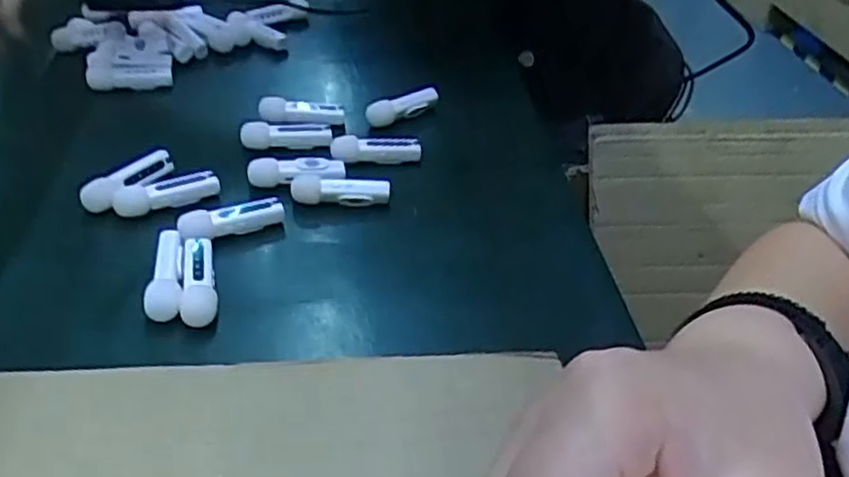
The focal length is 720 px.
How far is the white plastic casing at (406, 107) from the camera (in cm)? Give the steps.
Edges: (365, 119), (438, 94)
Actual size across the line of sight: about 6.2 cm
Size in the image = sqrt((438 - 365)^2 + (119 - 94)^2) = 77 px
Distance from the camera = focal length * actual size / size in the image = 720 * 6.2 / 77 = 58.0 cm
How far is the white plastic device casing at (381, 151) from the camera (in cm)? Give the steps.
Edges: (329, 148), (422, 151)
Actual size across the line of sight: about 6.8 cm
Size in the image = sqrt((422 - 329)^2 + (151 - 148)^2) = 93 px
Distance from the camera = focal length * actual size / size in the image = 720 * 6.8 / 93 = 52.6 cm
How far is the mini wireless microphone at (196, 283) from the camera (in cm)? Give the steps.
Edges: (198, 238), (198, 328)
Actual size across the line of sight: about 5.1 cm
Size in the image = 328 - 238 = 90 px
Distance from the camera = focal length * actual size / size in the image = 720 * 5.1 / 90 = 40.8 cm
